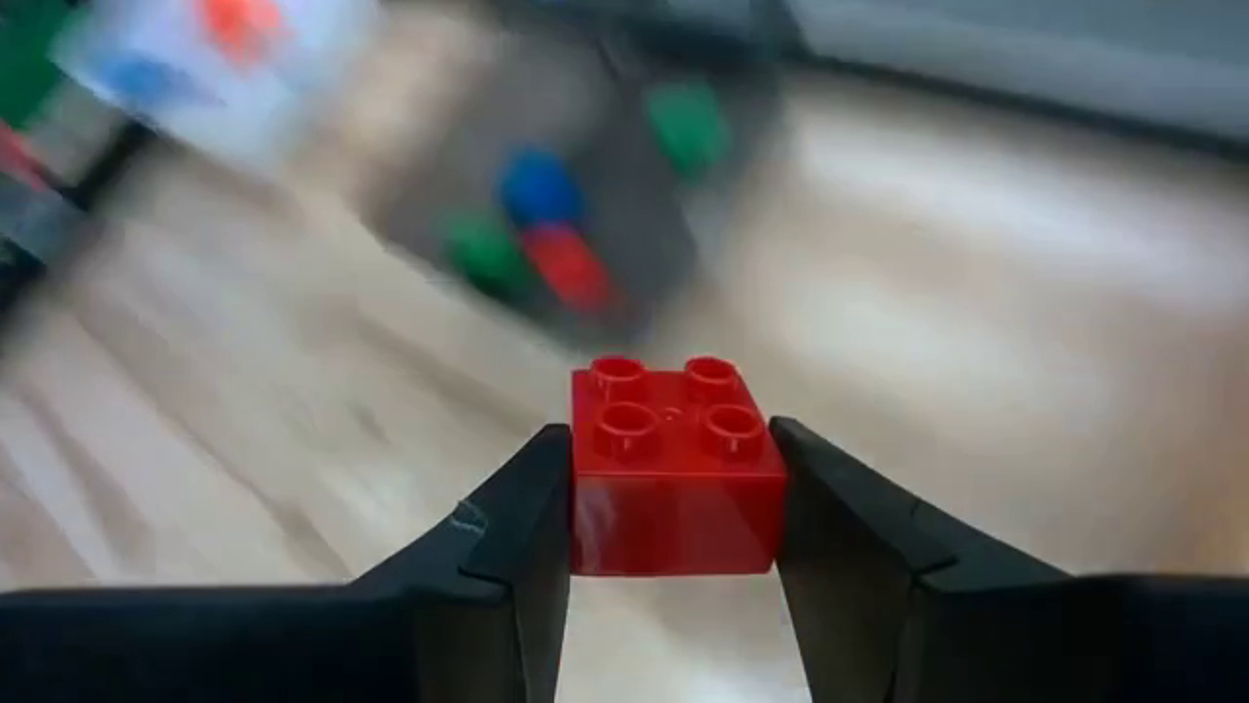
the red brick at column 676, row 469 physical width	1.2 in
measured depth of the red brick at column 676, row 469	3.5 in
